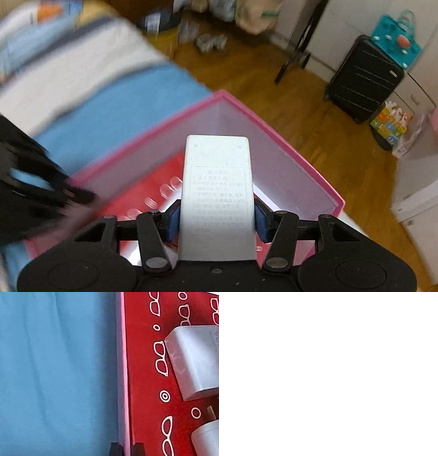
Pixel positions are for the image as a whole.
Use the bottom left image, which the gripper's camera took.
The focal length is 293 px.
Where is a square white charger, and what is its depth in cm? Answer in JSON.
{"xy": [198, 363], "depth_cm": 22.3}
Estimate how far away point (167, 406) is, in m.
0.227
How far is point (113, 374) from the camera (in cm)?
26.5
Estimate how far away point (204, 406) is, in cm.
23.2
